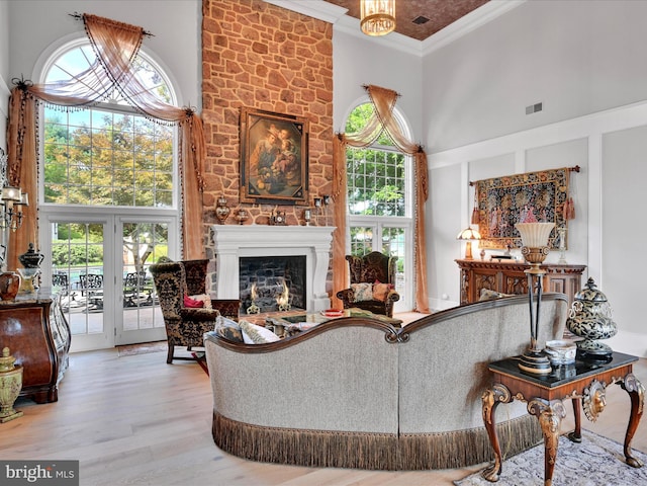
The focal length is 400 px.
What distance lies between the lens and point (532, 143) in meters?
5.96

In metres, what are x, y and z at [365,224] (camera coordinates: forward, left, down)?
(7.23, -0.76, -0.34)

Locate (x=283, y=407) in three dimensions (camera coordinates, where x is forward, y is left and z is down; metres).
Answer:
(2.36, 0.24, 0.97)

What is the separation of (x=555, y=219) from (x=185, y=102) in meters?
5.45

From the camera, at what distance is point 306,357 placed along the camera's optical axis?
2.29m

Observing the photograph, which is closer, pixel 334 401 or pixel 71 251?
pixel 334 401

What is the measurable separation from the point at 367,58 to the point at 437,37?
4.56 ft

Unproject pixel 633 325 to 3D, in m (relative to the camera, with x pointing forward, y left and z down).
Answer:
(4.89, -3.78, 1.01)

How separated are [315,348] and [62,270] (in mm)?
4169

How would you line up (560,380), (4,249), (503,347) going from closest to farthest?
1. (560,380)
2. (503,347)
3. (4,249)

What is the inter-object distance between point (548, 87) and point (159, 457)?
6.46 metres

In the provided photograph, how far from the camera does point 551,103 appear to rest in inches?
226

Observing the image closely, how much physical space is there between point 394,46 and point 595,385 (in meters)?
6.91

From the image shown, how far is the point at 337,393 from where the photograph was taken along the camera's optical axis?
2.29 meters

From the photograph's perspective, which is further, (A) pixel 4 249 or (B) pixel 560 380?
(A) pixel 4 249

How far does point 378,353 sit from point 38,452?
7.40 ft

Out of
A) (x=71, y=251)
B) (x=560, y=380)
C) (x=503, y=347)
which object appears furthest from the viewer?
(x=71, y=251)

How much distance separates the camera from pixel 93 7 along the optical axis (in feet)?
16.4

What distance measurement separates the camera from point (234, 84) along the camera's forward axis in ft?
19.4

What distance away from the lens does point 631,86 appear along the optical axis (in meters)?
4.88

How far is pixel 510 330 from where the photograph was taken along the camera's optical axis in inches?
92.4

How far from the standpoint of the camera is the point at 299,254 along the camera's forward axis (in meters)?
6.43

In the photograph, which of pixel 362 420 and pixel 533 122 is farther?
pixel 533 122
